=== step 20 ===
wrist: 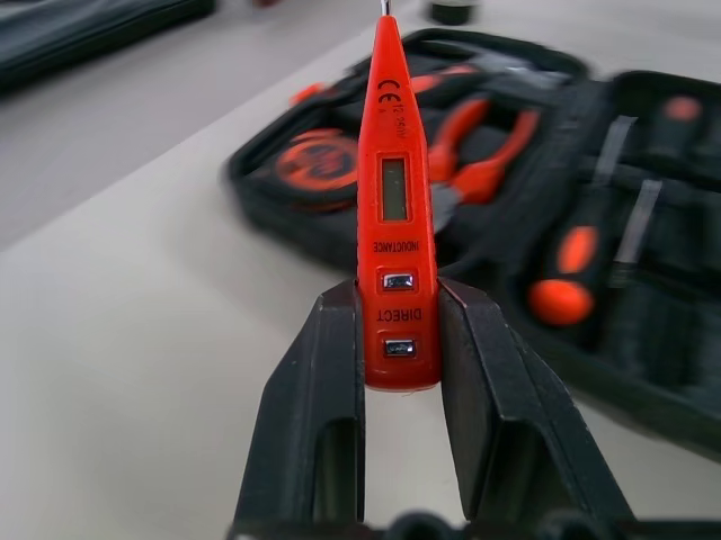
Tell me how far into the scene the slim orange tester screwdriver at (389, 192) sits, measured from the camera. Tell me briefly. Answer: Estimated at 3.9 in.
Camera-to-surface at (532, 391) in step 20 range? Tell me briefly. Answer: Around 2.5 in.
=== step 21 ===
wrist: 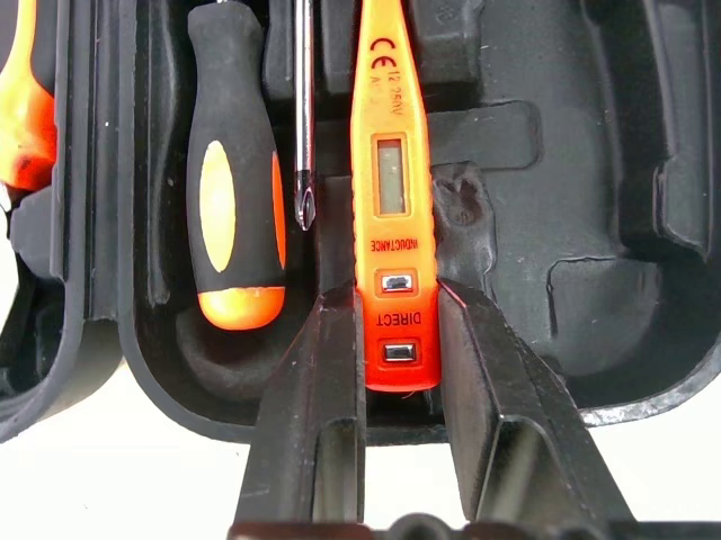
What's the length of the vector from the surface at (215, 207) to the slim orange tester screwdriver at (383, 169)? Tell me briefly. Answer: approx 1.6 in
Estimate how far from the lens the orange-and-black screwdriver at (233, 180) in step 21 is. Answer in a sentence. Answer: It's 4.1 in away.
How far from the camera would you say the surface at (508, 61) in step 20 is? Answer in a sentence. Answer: Its depth is about 12.3 in.
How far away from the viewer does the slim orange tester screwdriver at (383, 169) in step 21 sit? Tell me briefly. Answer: Somewhere near 3.9 in.
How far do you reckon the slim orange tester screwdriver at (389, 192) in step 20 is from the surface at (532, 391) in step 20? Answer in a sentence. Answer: They're about 2.1 in apart.
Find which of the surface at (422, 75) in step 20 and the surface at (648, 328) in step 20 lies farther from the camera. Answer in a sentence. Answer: The surface at (422, 75) in step 20 is the farther one.
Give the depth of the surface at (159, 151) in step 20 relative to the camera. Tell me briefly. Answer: Somewhere near 10.9 in.
